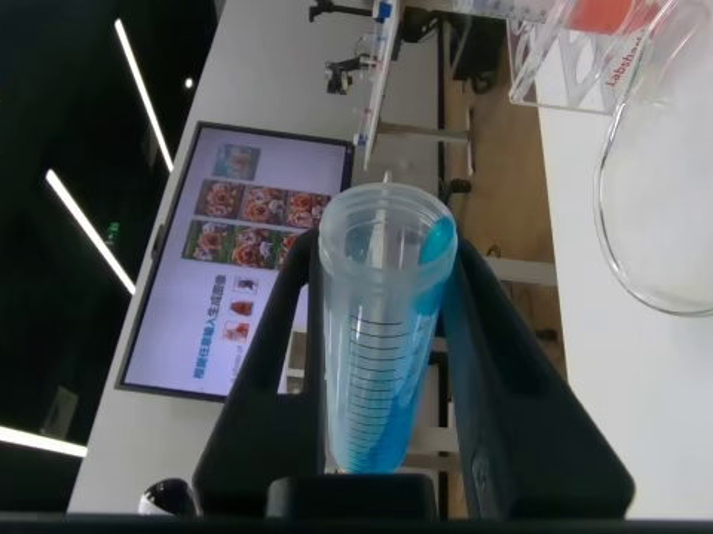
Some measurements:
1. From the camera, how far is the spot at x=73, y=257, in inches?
Around 192.7 inches.
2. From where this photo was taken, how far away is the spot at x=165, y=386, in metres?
Approximately 2.672 metres.
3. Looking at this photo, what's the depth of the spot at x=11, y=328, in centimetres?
Maybe 423.1 centimetres.
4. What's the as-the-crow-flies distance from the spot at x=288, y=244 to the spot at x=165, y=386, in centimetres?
Estimated: 113.0 centimetres.
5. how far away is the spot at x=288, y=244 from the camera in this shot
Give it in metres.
I'd estimate 3.100 metres.
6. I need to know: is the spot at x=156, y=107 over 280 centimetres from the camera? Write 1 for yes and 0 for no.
1
